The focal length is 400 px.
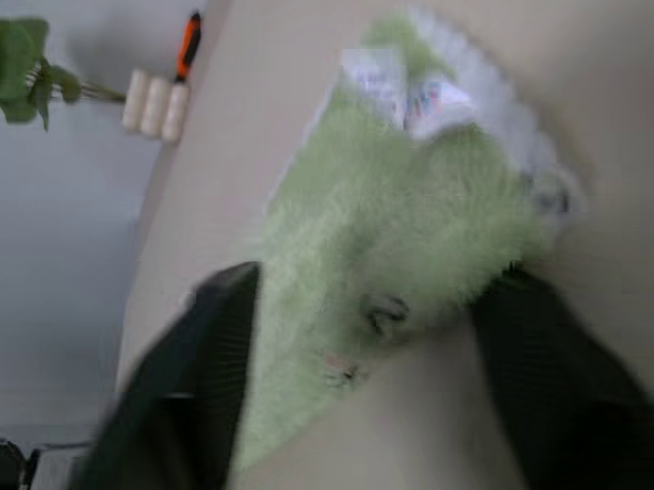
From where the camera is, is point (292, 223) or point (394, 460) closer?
point (394, 460)

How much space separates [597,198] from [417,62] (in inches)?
2.49

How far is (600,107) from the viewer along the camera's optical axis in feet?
0.267

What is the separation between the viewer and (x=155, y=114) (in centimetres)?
57.8

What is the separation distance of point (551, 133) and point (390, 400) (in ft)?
0.253

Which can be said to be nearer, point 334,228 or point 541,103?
point 541,103

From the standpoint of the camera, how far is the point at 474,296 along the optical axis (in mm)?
86

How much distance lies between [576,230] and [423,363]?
46 millimetres

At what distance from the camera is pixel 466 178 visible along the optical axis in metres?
0.091

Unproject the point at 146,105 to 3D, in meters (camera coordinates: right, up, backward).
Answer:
(-0.254, 0.197, -0.571)

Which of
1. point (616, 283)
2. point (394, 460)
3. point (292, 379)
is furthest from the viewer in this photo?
point (292, 379)

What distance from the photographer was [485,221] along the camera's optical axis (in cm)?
8.3

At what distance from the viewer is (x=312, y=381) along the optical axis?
14.0cm

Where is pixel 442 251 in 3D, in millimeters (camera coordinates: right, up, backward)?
(27, -2, -91)

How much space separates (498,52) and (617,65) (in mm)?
29

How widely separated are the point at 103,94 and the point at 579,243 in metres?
0.658

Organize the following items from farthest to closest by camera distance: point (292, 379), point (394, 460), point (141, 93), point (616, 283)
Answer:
point (141, 93) > point (292, 379) > point (394, 460) > point (616, 283)

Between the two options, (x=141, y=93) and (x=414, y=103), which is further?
(x=141, y=93)

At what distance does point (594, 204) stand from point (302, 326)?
3.80 inches

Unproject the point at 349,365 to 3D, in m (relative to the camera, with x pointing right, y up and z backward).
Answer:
(0.008, -0.038, -0.125)

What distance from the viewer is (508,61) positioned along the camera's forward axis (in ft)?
0.324

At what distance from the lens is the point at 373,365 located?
118 mm

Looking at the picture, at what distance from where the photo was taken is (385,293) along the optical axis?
10.9 cm
